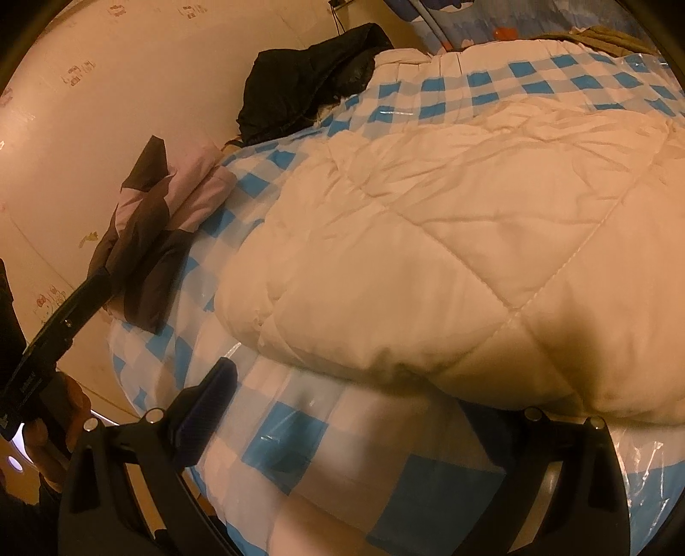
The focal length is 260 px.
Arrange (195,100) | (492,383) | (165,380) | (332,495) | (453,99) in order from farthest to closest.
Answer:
(195,100) → (453,99) → (165,380) → (332,495) → (492,383)

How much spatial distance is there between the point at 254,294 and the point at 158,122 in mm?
779

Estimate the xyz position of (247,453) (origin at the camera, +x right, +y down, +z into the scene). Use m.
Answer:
(-0.074, 0.126, 0.163)

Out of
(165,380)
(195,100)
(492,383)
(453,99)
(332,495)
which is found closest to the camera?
(492,383)

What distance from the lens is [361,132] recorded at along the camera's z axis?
1.499 feet

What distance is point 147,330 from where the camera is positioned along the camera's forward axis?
339 mm

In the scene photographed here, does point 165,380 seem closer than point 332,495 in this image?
No

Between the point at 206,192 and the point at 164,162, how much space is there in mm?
141

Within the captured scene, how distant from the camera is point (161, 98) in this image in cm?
51.0

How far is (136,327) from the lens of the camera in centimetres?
34.9

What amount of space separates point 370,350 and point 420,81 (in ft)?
2.096

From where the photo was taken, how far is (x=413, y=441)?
11.7cm

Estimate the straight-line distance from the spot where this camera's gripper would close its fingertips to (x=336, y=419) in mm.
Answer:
51

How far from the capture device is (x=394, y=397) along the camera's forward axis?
14.0 cm

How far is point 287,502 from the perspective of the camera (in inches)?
4.80

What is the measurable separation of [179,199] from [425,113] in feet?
1.518

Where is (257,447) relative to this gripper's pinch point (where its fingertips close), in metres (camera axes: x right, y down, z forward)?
(-0.065, 0.082, 0.033)

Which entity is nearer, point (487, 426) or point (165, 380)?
point (487, 426)

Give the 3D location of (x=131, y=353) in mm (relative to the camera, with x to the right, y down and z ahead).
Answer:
(-362, 112, 332)

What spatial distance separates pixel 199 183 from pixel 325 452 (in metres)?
0.418

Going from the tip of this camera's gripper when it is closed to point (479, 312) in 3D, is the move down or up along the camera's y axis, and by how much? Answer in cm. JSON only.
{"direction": "up", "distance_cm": 2.8}

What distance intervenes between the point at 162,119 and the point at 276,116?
367mm

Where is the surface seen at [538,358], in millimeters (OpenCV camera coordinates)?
(61, 23, 65)

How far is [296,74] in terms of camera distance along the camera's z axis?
591 millimetres

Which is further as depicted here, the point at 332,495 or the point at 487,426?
the point at 332,495

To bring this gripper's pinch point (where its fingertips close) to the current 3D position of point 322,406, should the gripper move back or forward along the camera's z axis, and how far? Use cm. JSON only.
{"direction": "forward", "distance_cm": 3.3}

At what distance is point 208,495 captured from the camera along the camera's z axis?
15.2 cm
